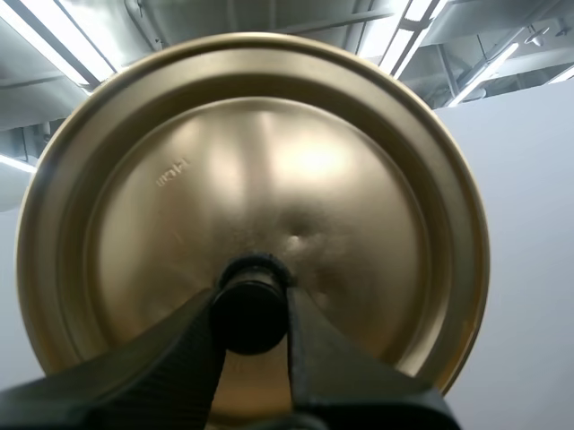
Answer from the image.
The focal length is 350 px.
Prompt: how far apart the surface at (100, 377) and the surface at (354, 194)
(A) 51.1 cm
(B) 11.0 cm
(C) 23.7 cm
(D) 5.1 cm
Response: B

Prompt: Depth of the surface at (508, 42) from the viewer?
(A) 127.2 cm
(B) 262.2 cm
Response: B

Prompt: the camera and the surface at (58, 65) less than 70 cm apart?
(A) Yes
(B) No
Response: B

